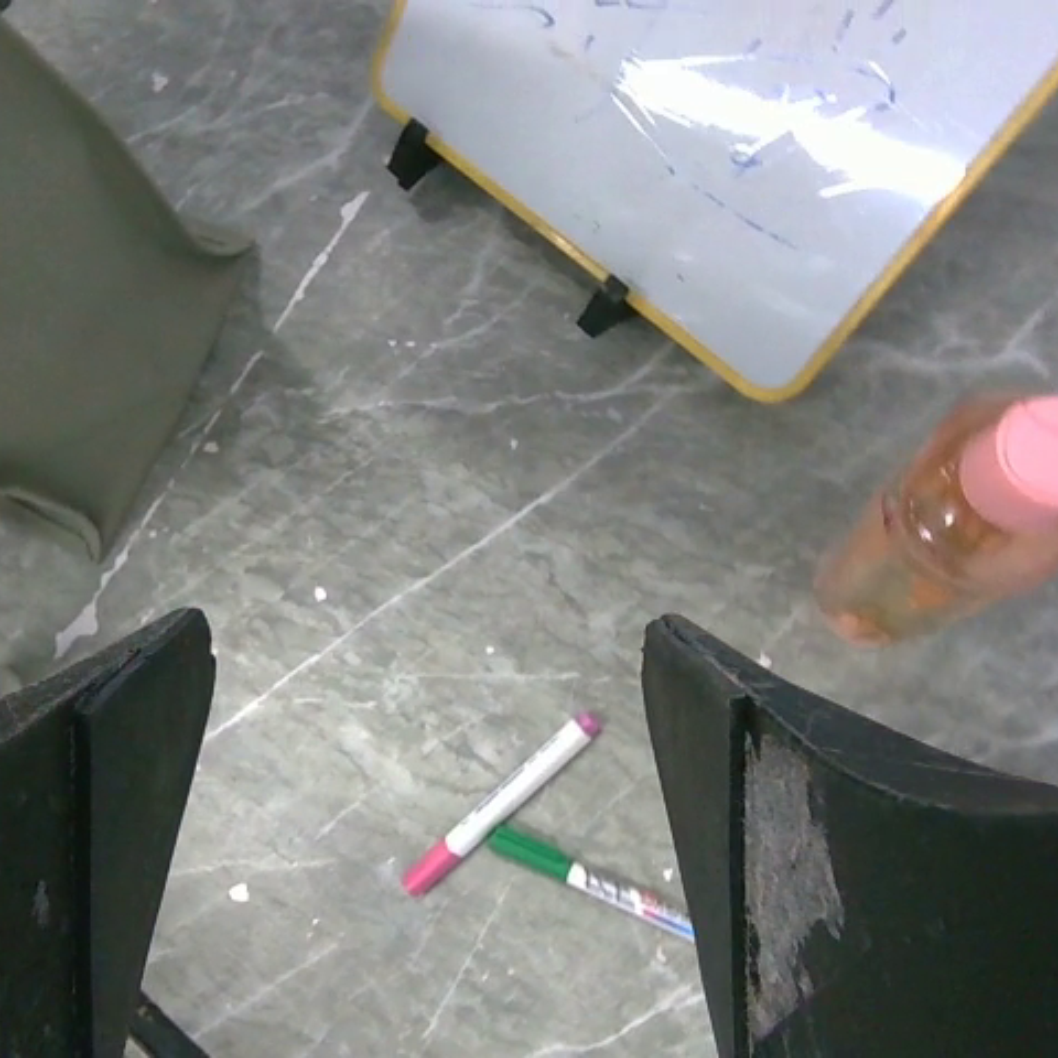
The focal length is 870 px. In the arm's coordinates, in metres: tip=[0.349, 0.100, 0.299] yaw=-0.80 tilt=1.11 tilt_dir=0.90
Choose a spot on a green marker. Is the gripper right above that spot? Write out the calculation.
Green marker: pixel (510, 843)
Where the gripper would land: (598, 677)
Gap right in the image ≈ -0.043 m
Gap up in the image ≈ -0.078 m
Image right, in the arm's axes = (cos(yaw), sin(yaw)) = (cos(-0.80), sin(-0.80)) = (0.697, -0.717)
Image up, in the arm's axes = (-sin(yaw), cos(yaw)) = (0.717, 0.697)
Move = gap right · image right + gap up · image up = -0.043 · (0.697, -0.717) + (-0.078) · (0.717, 0.697) = (-0.086, -0.024) m
Target = tip + move = (0.349, 0.100) + (-0.086, -0.024) = (0.263, 0.076) m
Distance to move = √((-0.086)² + (-0.024)²) = 0.089 m
Lined up (within 0.02 m)? 0.089 ≥ 0.02, so no
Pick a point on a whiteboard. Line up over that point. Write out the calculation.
Whiteboard: pixel (748, 159)
Where the gripper would land: (598, 677)
Gap right in the image ≈ 0.081 m
Gap up in the image ≈ 0.225 m
Image right, in the arm's axes = (cos(yaw), sin(yaw)) = (cos(-0.80), sin(-0.80)) = (0.697, -0.717)
Image up, in the arm's axes = (-sin(yaw), cos(yaw)) = (0.717, 0.697)
Move = gap right · image right + gap up · image up = 0.081 · (0.697, -0.717) + 0.225 · (0.717, 0.697) = (0.218, 0.099) m
Target = tip + move = (0.349, 0.100) + (0.218, 0.099) = (0.567, 0.199) m
Distance to move = √(0.218² + 0.099²) = 0.239 m
Lined up before moving (within 0.02 m)? 0.239 ≥ 0.02, so no
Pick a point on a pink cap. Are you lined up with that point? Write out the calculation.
Pink cap: pixel (1056, 457)
Where the gripper would land: (598, 677)
Gap right in the image ≈ 0.132 m
Gap up in the image ≈ 0.046 m
Image right, in the arm's axes = (cos(yaw), sin(yaw)) = (cos(-0.80), sin(-0.80)) = (0.697, -0.717)
Image up, in the arm's axes = (-sin(yaw), cos(yaw)) = (0.717, 0.697)
Move = gap right · image right + gap up · image up = 0.132 · (0.697, -0.717) + 0.046 · (0.717, 0.697) = (0.125, -0.063) m
Target = tip + move = (0.349, 0.100) + (0.125, -0.063) = (0.474, 0.037) m
Distance to move = √(0.125² + (-0.063)²) = 0.140 m
Lined up (within 0.02 m)? 0.140 ≥ 0.02, so no
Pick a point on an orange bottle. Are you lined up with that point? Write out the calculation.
Orange bottle: pixel (1012, 483)
Where the gripper would land: (598, 677)
Gap right in the image ≈ 0.122 m
Gap up in the image ≈ 0.039 m
Image right, in the arm's axes = (cos(yaw), sin(yaw)) = (cos(-0.80), sin(-0.80)) = (0.697, -0.717)
Image up, in the arm's axes = (-sin(yaw), cos(yaw)) = (0.717, 0.697)
Move = gap right · image right + gap up · image up = 0.122 · (0.697, -0.717) + 0.039 · (0.717, 0.697) = (0.113, -0.060) m
Target = tip + move = (0.349, 0.100) + (0.113, -0.060) = (0.462, 0.040) m
Distance to move = √(0.113² + (-0.060)²) = 0.128 m
Lined up (within 0.02 m)? 0.128 ≥ 0.02, so no
